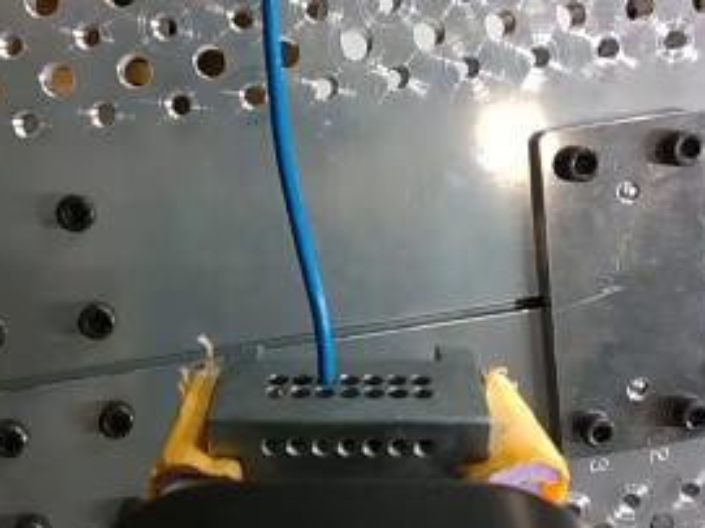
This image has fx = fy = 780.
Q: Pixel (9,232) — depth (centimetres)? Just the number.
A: 21.2
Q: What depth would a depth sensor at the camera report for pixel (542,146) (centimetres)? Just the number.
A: 22.5
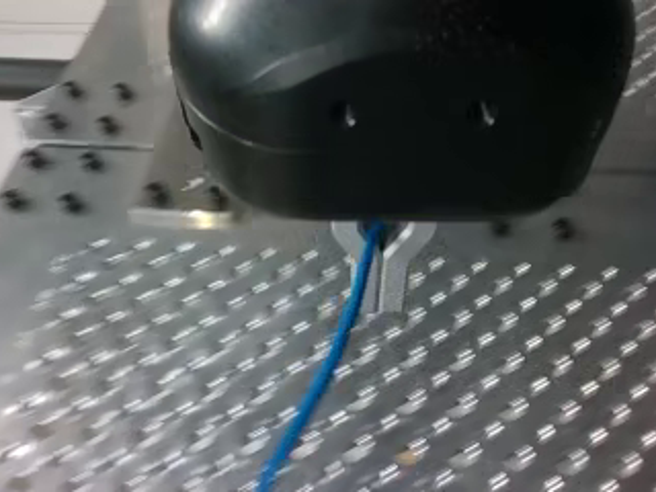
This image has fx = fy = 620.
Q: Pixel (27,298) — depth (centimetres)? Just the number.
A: 27.7
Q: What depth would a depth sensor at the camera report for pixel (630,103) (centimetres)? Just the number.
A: 37.1
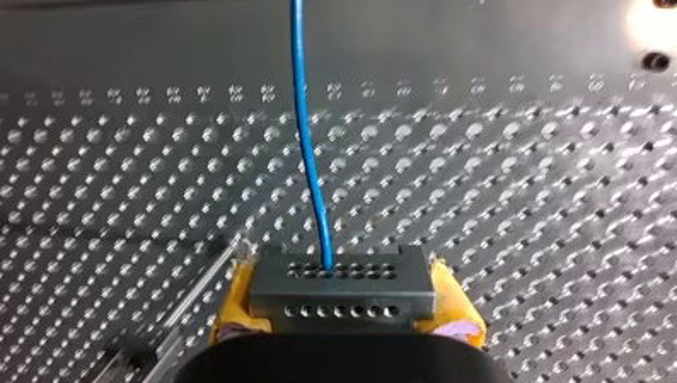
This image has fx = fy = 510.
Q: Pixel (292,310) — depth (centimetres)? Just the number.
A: 11.0
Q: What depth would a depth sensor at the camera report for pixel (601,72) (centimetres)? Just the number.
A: 27.2
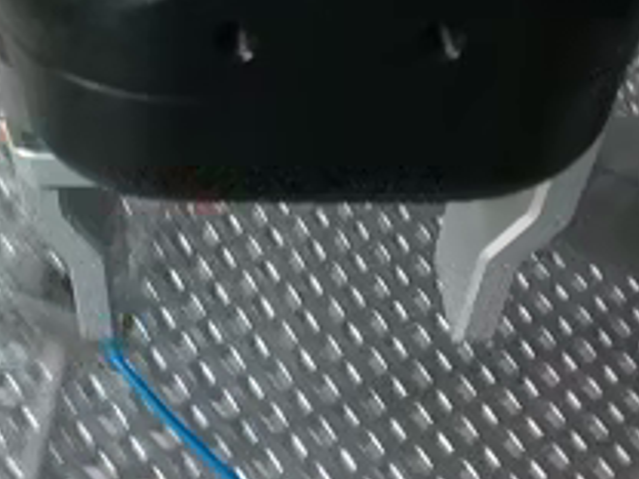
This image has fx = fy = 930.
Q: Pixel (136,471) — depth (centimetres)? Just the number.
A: 32.8
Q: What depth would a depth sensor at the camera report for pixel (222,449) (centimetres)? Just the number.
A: 34.5
